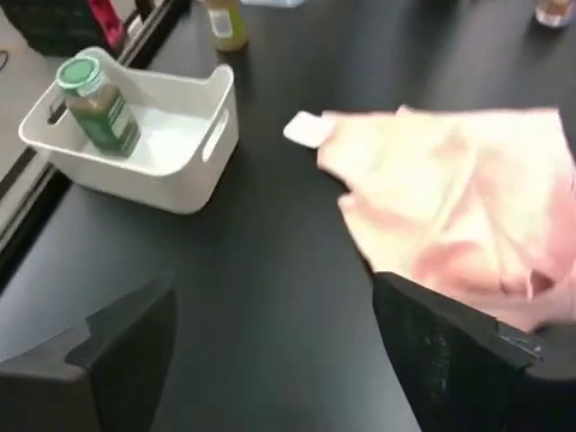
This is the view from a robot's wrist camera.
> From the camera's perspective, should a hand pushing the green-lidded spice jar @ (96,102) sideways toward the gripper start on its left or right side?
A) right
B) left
B
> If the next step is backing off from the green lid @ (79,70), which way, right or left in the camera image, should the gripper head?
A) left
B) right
B
